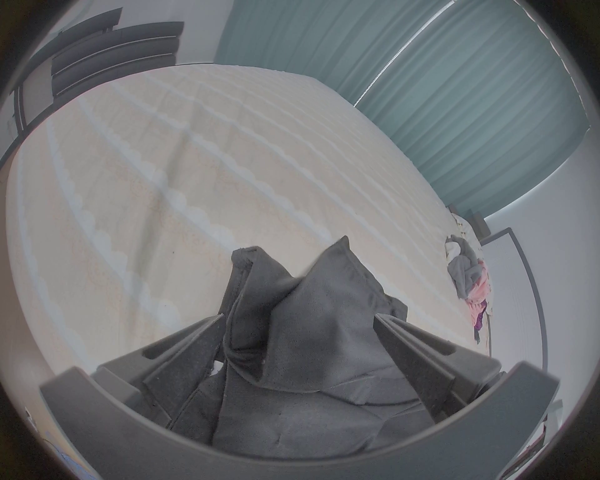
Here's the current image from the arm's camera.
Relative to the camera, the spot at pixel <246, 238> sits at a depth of 0.148 meters.
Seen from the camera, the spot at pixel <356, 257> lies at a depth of 0.205 meters.
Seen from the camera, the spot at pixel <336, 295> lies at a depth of 0.164 meters.
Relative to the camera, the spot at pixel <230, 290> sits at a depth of 0.119 meters.
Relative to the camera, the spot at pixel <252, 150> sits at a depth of 0.202 meters.
